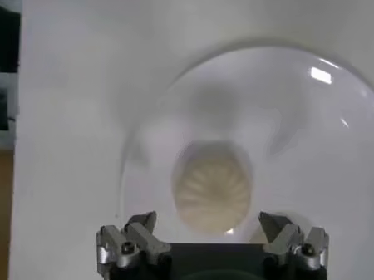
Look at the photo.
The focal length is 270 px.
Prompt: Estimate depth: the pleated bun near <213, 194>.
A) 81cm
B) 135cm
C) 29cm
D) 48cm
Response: C) 29cm

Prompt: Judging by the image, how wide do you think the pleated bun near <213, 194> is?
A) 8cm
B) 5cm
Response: A) 8cm

